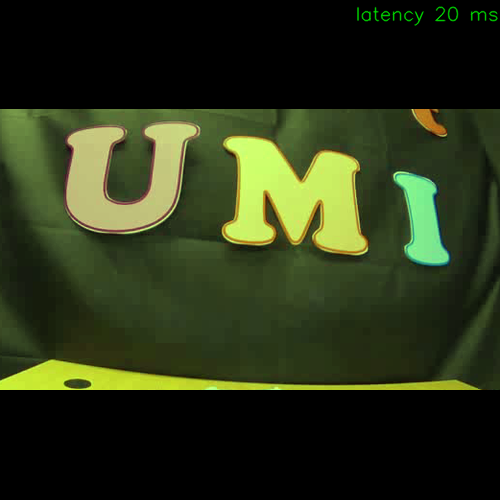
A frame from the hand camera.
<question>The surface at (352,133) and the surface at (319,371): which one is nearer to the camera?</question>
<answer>surface at (319,371)</answer>
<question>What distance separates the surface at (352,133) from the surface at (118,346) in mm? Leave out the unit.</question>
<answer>855</answer>
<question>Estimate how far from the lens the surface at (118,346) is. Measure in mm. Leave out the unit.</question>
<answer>592</answer>
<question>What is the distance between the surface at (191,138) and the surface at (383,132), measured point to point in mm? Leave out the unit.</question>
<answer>549</answer>
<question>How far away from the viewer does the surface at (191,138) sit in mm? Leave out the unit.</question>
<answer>674</answer>
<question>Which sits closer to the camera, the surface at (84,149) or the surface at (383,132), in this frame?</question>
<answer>surface at (84,149)</answer>
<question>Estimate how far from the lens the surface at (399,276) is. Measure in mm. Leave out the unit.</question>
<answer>689</answer>
